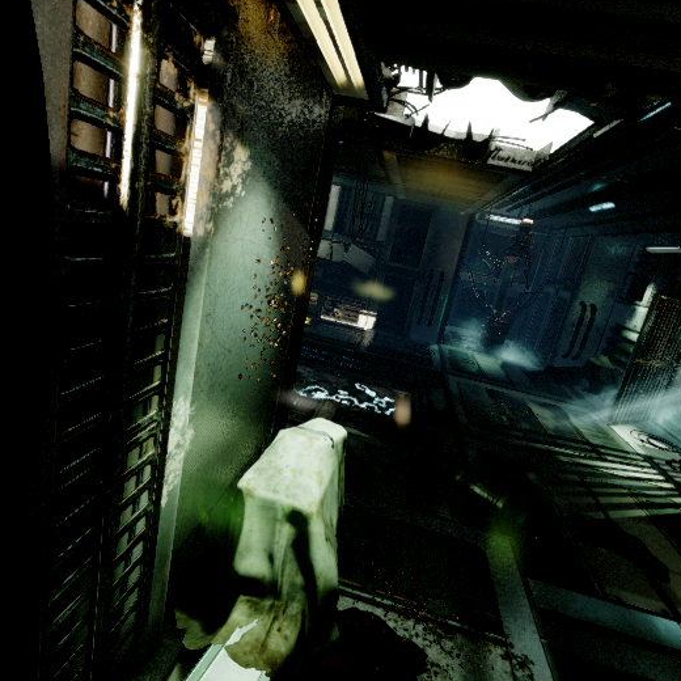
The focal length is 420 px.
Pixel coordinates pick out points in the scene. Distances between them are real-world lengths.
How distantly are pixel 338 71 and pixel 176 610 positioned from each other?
323cm

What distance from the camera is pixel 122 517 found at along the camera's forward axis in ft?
5.31

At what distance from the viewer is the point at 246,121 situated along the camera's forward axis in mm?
1821

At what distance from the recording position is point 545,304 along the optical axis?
1575 centimetres

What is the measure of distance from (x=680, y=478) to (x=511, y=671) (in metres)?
6.89

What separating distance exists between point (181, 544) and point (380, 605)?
133 cm

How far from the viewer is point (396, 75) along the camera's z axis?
15.3ft

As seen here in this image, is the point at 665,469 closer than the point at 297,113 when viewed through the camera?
No

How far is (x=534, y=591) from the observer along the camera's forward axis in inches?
157

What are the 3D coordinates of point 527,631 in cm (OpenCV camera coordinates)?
(121, 189, 273)

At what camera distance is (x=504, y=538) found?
361cm

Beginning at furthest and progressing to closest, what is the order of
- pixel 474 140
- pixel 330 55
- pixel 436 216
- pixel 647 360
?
pixel 436 216
pixel 647 360
pixel 474 140
pixel 330 55

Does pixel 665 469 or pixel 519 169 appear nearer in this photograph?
pixel 519 169

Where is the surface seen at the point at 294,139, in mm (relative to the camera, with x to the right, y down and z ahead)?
(-272, -1179, 2444)

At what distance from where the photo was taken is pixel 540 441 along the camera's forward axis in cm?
753

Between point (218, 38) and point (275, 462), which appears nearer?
point (218, 38)

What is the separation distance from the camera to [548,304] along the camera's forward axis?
15371mm

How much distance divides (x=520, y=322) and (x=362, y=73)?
16325 millimetres

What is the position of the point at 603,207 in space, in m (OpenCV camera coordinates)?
(6.83, -3.47, 10.83)

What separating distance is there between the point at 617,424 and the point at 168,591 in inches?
401

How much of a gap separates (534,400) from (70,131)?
417 inches

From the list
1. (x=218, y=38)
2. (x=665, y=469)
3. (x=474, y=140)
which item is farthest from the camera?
(x=665, y=469)

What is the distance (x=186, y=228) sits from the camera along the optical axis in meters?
1.55
